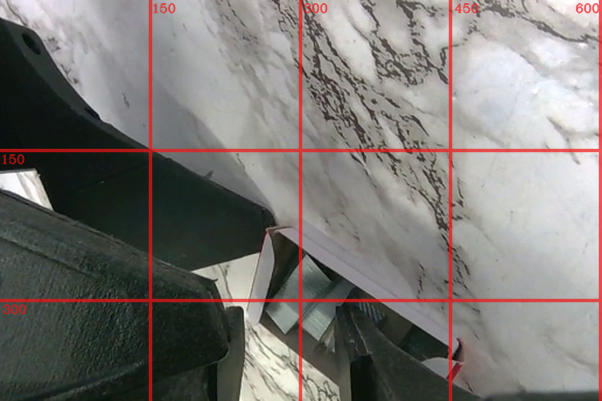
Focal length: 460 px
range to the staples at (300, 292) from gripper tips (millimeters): 13
